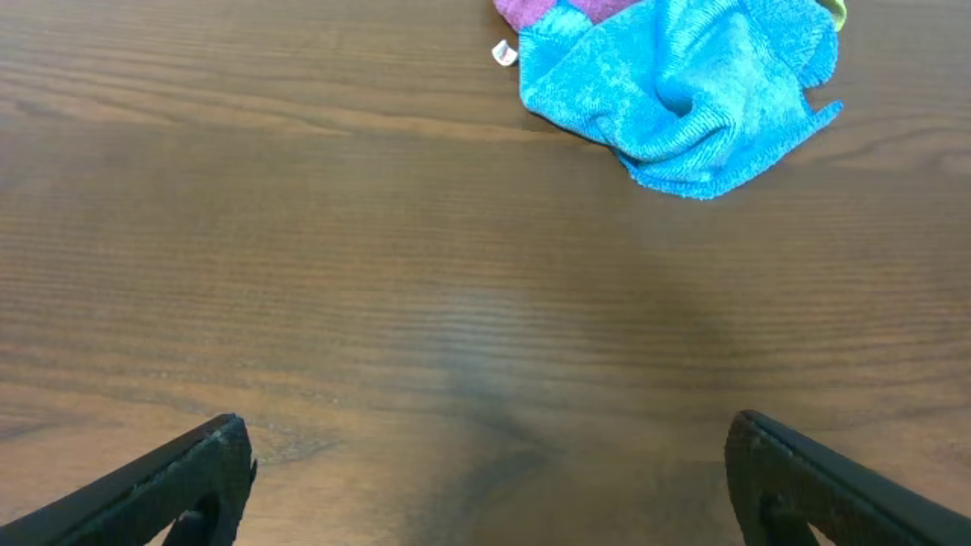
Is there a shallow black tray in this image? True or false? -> false
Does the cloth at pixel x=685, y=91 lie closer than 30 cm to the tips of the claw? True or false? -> true
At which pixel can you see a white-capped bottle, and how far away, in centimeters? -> no white-capped bottle visible
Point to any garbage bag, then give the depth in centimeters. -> not in this picture
